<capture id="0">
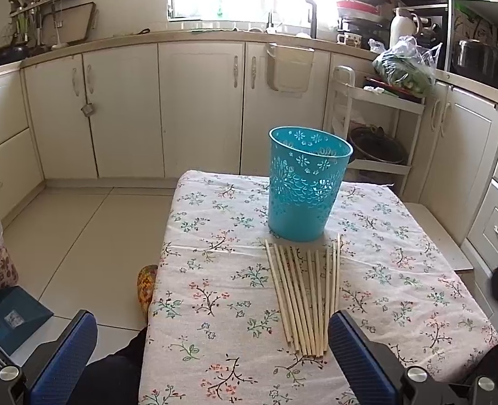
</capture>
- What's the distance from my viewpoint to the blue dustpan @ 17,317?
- 0.652 m
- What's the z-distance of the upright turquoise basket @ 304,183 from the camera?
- 0.405 m
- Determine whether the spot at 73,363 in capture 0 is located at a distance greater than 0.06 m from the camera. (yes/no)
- yes
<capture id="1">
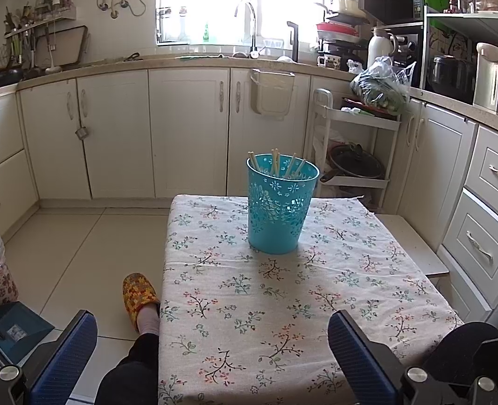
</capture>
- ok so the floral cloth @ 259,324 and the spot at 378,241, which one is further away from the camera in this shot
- the spot at 378,241
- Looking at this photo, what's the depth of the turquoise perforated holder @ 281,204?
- 0.484 m
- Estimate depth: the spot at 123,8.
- 1.393 m
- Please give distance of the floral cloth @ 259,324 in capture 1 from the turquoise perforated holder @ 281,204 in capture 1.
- 0.201 m
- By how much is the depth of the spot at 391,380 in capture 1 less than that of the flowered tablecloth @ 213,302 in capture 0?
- 0.272 m
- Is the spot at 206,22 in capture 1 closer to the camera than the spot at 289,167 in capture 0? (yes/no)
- no
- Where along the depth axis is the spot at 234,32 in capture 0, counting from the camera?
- 1.055 m
